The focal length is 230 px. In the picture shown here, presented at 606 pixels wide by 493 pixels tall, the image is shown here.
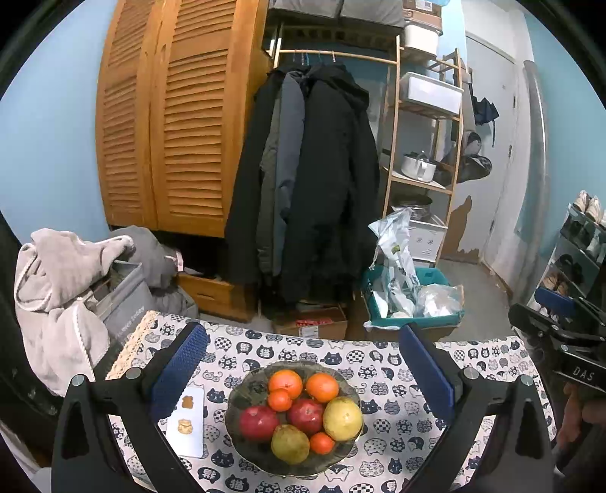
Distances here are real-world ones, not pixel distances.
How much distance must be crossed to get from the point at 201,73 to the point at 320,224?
0.626 meters

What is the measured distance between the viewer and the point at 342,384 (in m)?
0.390

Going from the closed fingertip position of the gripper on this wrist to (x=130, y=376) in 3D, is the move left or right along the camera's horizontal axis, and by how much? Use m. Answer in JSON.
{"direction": "left", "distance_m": 0.064}

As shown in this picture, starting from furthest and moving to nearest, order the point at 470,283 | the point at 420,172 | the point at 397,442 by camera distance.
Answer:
the point at 470,283
the point at 420,172
the point at 397,442

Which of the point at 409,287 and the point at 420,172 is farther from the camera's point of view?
the point at 420,172

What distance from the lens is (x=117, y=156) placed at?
0.675 metres

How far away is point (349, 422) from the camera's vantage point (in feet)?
0.942

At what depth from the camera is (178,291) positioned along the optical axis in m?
0.904

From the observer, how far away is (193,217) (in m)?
0.774

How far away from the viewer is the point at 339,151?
59.4 centimetres

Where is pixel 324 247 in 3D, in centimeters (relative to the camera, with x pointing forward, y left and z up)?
(77.1, -7.7, 2.7)

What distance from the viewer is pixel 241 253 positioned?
0.717 m

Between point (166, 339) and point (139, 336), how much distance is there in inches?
3.06

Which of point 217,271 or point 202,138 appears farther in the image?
point 217,271

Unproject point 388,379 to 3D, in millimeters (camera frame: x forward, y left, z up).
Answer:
(428, -189, -268)

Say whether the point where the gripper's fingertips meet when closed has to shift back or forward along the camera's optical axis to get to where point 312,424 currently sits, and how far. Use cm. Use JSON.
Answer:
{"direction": "forward", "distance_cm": 18.3}

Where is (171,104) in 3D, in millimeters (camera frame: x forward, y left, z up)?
(572, 441, 514)

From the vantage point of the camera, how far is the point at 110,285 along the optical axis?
1.671 ft

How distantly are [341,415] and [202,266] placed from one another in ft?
2.942

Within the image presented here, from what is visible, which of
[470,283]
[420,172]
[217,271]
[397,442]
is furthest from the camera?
[470,283]

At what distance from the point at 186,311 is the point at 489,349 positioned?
1127 millimetres

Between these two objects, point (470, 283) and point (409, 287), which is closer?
point (409, 287)

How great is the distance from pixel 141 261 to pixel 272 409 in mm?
655

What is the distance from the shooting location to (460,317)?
63.5 centimetres

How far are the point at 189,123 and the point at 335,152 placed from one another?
48.3 cm

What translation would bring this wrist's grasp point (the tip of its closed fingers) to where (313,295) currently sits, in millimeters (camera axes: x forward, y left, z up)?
(873, -54, -138)

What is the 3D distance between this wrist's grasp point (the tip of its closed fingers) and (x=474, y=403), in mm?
101
